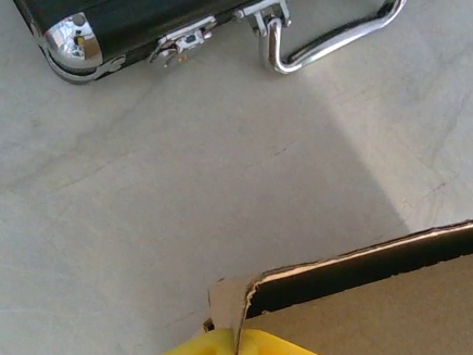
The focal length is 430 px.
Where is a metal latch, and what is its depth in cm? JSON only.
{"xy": [171, 51], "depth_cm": 17.6}
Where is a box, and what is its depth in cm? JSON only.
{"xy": [454, 312], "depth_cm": 14.2}
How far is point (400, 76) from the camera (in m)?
0.272
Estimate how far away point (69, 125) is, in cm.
20.4
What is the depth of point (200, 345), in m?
0.082
